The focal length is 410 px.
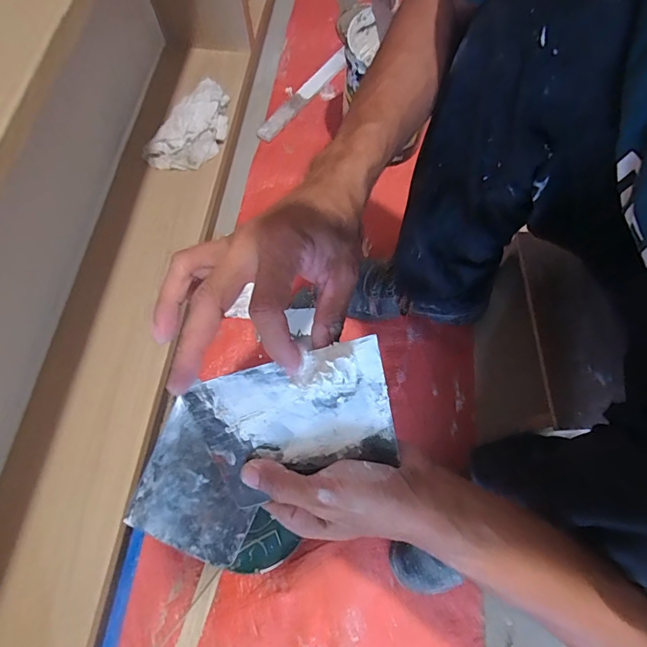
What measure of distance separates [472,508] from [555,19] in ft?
0.975

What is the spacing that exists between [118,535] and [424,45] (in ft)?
1.972

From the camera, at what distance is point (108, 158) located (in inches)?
25.31

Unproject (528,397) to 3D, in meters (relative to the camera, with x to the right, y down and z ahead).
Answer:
(0.307, 0.111, 0.618)

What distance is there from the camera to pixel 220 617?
542 mm

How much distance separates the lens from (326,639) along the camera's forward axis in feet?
1.772

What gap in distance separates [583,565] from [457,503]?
82 millimetres

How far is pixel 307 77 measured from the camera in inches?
35.88

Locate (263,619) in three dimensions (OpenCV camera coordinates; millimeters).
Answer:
(-79, 391, 546)

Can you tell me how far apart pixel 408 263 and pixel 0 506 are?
1.898 ft

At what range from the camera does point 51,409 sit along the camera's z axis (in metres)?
0.546

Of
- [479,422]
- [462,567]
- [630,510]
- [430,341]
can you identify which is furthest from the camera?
[430,341]

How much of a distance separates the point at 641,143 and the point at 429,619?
59.5 centimetres

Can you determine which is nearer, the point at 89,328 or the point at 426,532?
the point at 426,532

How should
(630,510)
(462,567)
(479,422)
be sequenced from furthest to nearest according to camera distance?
(479,422)
(462,567)
(630,510)

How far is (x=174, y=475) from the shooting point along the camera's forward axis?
0.323 meters

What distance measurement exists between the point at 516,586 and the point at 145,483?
270 mm

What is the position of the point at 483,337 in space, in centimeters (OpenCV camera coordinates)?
(26.8, 2.3, 69.2)

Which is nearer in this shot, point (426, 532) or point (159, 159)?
point (426, 532)

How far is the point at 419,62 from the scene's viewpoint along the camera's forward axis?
335mm

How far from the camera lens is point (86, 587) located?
1.536 ft

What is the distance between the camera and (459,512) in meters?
0.255

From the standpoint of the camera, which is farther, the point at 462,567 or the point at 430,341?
the point at 430,341
